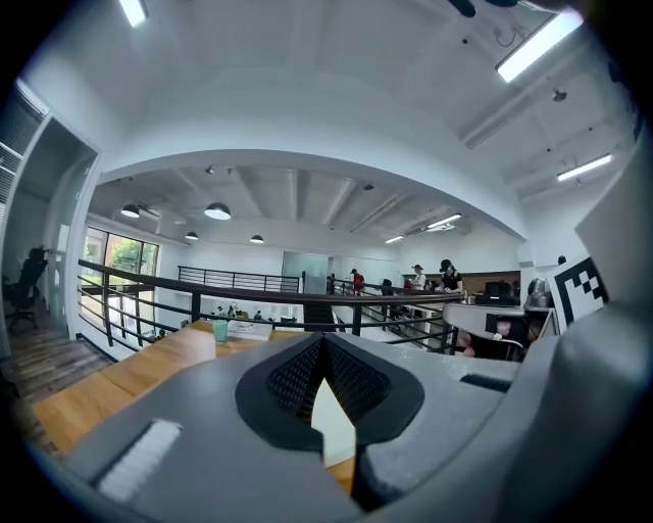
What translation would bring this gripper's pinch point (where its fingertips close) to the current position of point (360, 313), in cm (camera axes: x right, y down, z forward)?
(28.8, 39.5, 111.4)

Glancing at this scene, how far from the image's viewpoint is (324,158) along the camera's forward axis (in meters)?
1.289

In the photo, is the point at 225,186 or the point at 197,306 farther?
the point at 225,186

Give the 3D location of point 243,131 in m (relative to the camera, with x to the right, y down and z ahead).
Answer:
(-0.806, -1.266, 1.149)

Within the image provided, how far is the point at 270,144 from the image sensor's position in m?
1.182

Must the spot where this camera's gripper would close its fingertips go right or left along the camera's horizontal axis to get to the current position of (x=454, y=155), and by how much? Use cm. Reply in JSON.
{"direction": "right", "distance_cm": 202.8}

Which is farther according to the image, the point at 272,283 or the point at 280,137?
the point at 272,283

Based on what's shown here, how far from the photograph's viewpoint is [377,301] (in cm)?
126.2

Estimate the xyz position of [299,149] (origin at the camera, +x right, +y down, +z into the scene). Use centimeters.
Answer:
(-23.5, -100.7, 122.6)

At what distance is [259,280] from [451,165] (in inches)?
309.37

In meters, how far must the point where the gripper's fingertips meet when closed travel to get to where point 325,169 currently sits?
1.645

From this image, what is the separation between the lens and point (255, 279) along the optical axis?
7.136m

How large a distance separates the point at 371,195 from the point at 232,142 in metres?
4.330

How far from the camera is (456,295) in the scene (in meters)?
1.448

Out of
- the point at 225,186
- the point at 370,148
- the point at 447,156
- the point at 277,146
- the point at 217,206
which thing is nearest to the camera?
the point at 277,146

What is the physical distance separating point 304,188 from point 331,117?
350.2 cm

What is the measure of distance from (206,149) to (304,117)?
1043 mm

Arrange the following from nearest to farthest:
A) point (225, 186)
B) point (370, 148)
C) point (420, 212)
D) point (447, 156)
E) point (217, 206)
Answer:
point (370, 148)
point (447, 156)
point (217, 206)
point (225, 186)
point (420, 212)

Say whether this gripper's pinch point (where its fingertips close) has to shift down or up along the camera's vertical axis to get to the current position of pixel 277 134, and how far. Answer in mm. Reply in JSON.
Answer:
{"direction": "up", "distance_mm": 1258}

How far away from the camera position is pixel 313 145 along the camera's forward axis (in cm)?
125.7

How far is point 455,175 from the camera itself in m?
1.637

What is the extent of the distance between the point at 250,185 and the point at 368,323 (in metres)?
5.074

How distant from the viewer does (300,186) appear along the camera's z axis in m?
4.572

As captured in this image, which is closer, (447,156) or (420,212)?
(447,156)

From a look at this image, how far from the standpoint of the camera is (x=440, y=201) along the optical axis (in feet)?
5.690

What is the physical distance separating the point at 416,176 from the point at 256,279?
7443 millimetres

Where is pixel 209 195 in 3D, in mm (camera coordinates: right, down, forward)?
(-4149, -2295, 4538)
